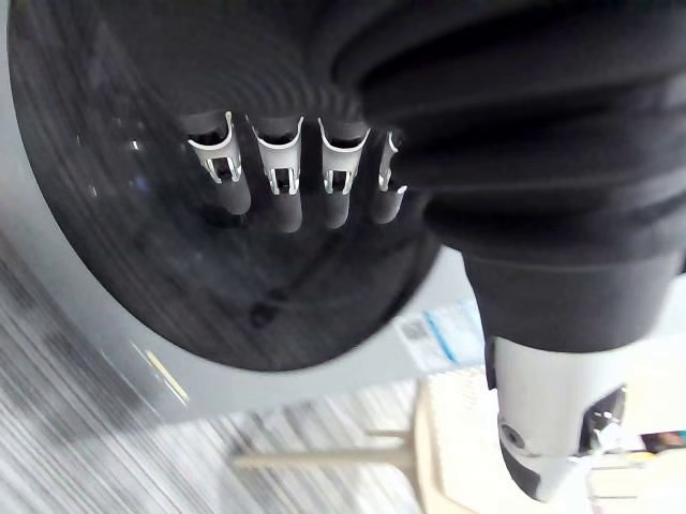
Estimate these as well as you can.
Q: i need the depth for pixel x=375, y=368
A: Maybe 13.6 inches.
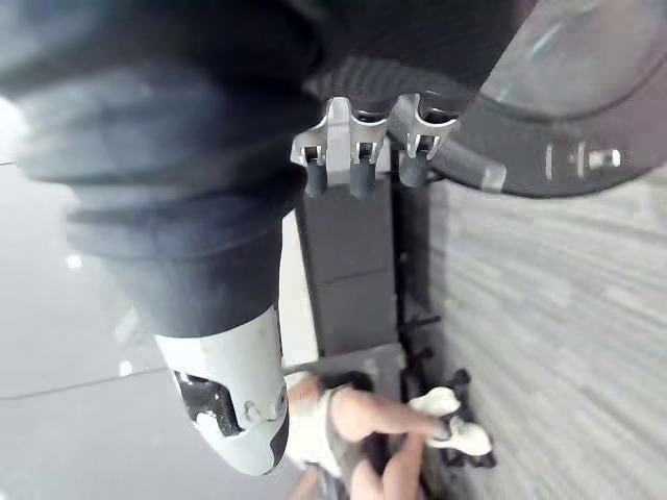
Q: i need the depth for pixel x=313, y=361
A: Maybe 53.0 inches.
